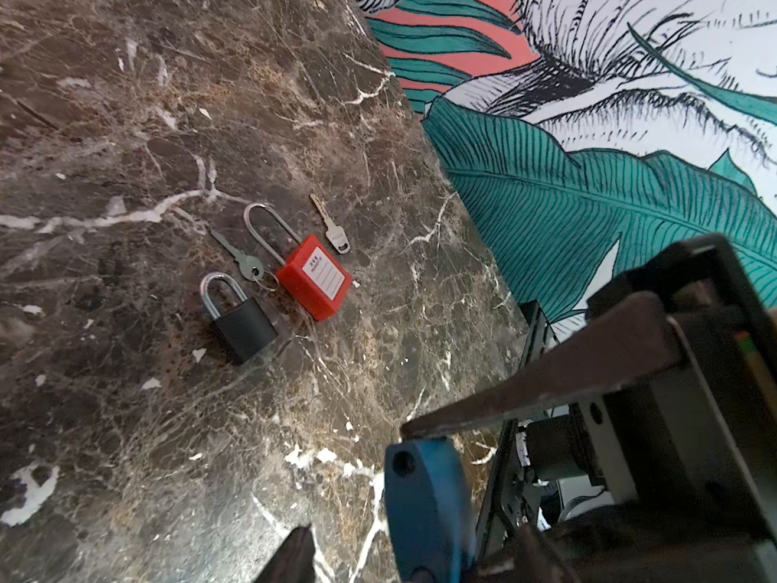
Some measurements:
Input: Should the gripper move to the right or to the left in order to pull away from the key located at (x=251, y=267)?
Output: right
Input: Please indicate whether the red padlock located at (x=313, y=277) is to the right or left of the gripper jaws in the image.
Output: left
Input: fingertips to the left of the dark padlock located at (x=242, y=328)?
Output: no
